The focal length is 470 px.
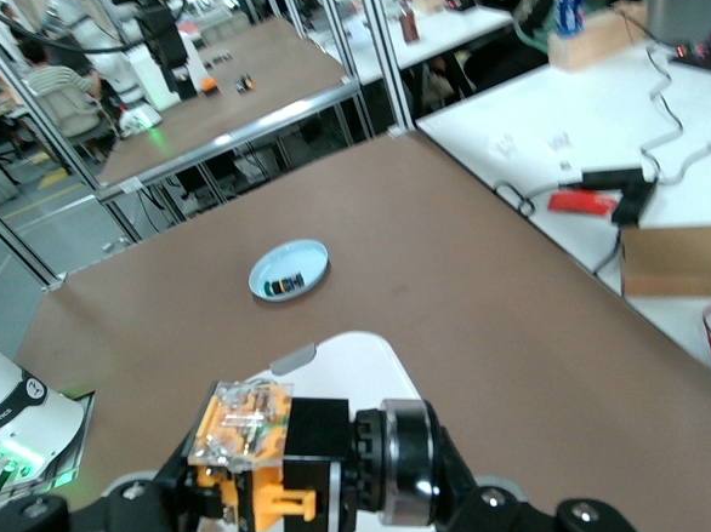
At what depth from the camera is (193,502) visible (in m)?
0.124

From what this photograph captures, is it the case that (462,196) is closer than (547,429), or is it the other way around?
(547,429)

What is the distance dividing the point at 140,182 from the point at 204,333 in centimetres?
124.0

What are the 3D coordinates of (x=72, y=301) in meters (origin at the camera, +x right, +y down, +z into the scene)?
(-0.779, 0.097, 1.281)

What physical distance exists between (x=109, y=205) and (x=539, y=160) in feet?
5.859

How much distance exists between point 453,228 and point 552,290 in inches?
10.84

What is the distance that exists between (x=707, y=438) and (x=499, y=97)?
1.140m

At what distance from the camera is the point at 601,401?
0.612 meters

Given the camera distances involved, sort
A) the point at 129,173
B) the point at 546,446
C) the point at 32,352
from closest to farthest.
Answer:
the point at 546,446 < the point at 32,352 < the point at 129,173

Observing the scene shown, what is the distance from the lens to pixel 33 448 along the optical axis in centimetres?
79.9

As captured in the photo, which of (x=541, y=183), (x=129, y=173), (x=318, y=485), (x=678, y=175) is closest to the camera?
(x=318, y=485)

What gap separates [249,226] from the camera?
1.289 m

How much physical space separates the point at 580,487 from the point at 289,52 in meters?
2.826

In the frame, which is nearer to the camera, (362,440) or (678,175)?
(362,440)

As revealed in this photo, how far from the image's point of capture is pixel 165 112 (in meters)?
2.645

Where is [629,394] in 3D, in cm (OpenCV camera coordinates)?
(35.9, 16.9, 60.7)

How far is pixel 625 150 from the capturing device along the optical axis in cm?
102.1

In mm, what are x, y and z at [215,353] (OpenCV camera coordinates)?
(-278, 173, 927)

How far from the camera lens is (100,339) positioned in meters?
1.088

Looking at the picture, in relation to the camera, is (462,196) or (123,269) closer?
(462,196)

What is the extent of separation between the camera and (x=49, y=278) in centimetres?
137.8

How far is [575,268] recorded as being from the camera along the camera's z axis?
0.806 metres
